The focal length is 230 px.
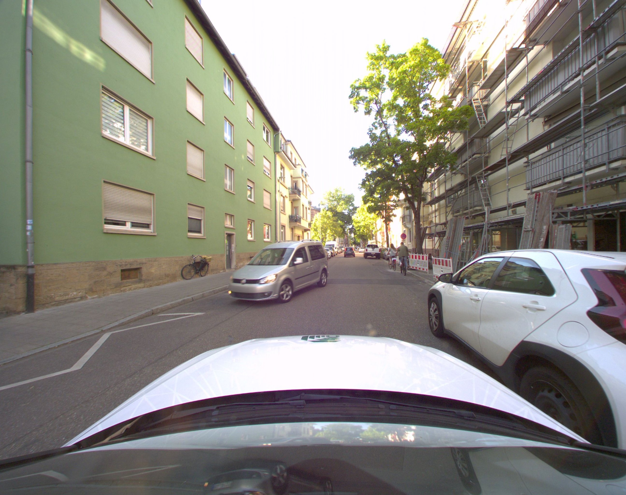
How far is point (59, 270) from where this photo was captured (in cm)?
622

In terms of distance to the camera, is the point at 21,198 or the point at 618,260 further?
the point at 21,198

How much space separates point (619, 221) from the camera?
1977 centimetres

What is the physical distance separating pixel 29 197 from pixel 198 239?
6.32m

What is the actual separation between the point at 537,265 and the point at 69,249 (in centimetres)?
983

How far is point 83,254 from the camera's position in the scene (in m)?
6.80

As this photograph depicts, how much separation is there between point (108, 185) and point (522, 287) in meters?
10.5

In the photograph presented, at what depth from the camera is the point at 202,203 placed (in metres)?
12.2

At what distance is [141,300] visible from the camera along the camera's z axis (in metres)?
7.00

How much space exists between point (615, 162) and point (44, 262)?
1605 cm

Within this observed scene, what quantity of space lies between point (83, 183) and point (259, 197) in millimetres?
12948

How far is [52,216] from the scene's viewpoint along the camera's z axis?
6.10m

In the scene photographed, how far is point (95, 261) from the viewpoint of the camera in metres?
7.08

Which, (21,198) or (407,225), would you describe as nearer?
(21,198)

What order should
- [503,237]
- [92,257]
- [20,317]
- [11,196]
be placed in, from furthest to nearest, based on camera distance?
[503,237] > [92,257] > [11,196] > [20,317]

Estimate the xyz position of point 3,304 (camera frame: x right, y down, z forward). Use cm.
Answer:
(-752, 137, 561)

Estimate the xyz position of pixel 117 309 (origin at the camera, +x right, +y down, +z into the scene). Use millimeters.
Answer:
(-5163, 1621, 6033)

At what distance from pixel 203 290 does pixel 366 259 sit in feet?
66.1

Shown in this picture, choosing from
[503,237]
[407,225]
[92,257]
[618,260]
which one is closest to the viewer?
[618,260]

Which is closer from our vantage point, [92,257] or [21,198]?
[21,198]

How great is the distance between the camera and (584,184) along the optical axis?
6229 millimetres

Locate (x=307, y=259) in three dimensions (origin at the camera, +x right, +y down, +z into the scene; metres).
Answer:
(-0.35, 0.44, 8.11)

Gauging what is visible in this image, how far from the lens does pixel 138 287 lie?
27.9 feet
